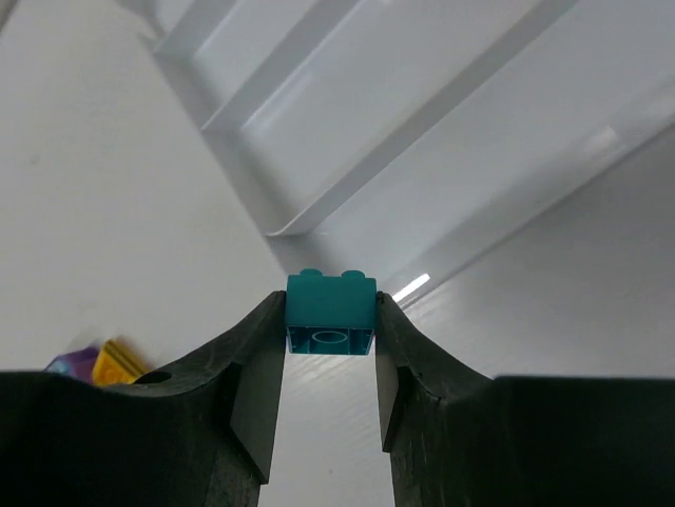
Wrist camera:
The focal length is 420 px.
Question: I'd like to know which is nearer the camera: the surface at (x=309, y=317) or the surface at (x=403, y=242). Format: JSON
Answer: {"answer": "surface at (x=309, y=317)"}

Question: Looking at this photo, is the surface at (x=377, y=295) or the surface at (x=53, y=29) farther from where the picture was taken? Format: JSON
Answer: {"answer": "surface at (x=53, y=29)"}

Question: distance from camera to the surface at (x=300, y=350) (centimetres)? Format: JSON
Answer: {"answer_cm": 15.8}

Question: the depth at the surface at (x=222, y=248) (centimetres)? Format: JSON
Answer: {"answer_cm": 33.9}

